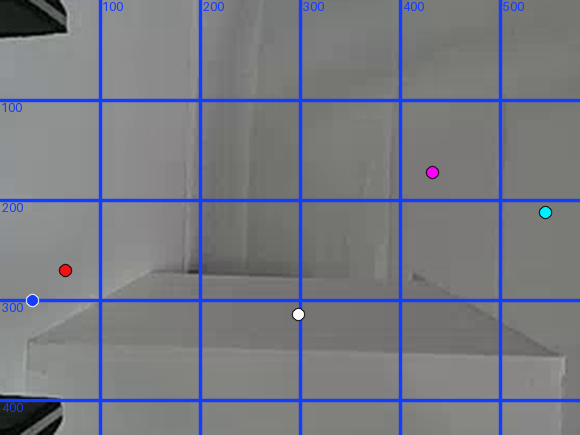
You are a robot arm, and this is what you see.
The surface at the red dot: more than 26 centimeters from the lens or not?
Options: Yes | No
Yes
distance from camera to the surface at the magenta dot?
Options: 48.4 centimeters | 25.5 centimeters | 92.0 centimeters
92.0 centimeters
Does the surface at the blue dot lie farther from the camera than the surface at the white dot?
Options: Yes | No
No
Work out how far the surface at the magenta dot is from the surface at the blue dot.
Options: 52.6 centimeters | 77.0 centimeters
77.0 centimeters
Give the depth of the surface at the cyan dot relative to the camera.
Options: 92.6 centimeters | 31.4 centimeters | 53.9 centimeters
92.6 centimeters
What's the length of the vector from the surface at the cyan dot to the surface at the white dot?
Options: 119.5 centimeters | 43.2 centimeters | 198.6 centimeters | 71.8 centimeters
71.8 centimeters
